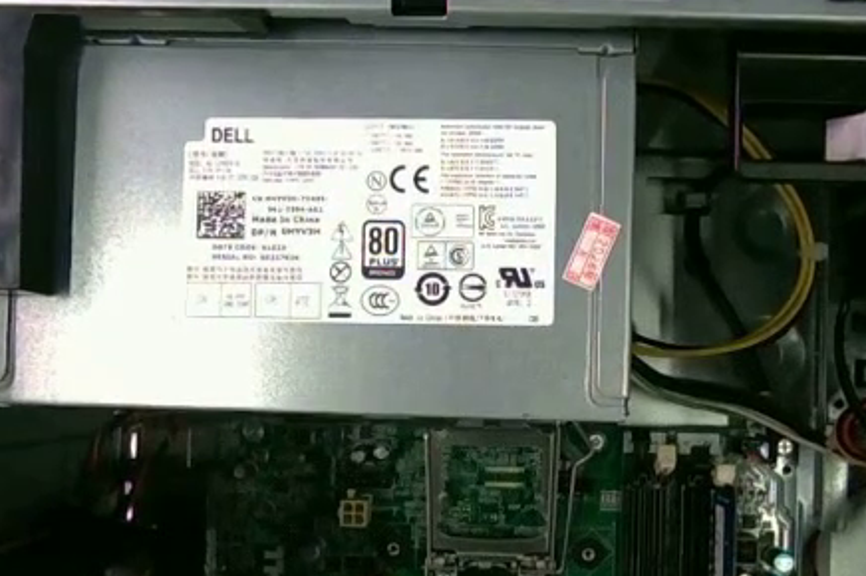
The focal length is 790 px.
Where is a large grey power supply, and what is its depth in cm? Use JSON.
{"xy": [316, 225], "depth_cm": 16.3}
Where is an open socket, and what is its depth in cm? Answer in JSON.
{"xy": [493, 489], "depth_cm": 30.3}
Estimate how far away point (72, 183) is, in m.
0.16
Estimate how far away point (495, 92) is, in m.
0.16
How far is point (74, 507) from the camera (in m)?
0.22
